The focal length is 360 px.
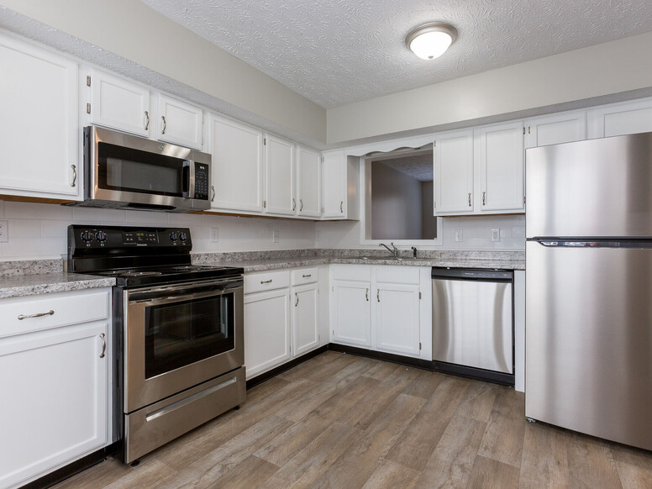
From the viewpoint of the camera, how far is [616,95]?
2.41m

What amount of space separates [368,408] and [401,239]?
199 cm

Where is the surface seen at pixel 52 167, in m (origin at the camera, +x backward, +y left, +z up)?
(-1.87, 1.39, 0.39)

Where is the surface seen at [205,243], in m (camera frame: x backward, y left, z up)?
(-3.00, 0.99, 0.01)

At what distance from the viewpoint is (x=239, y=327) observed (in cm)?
240

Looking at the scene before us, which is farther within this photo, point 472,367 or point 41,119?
point 472,367

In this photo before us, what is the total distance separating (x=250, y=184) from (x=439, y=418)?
7.23 feet

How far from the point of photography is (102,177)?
1.99 metres

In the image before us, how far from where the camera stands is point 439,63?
8.87 feet

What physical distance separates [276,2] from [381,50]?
2.74 feet

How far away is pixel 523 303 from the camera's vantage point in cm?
261

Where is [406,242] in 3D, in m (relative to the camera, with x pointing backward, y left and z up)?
(-3.77, -0.85, 0.02)

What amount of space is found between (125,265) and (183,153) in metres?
0.81

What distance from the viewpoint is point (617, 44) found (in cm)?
236

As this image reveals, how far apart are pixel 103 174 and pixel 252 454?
1691 mm

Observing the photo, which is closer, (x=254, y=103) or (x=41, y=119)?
(x=41, y=119)

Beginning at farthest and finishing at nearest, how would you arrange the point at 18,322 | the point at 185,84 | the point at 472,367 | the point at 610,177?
1. the point at 472,367
2. the point at 185,84
3. the point at 610,177
4. the point at 18,322

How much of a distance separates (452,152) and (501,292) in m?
1.32

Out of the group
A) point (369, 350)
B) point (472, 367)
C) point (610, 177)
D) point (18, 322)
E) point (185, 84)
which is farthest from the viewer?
point (369, 350)

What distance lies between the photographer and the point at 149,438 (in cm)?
186

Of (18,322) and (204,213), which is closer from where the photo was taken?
(18,322)

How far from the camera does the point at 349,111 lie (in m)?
3.54

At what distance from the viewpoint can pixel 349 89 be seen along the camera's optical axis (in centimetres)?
319
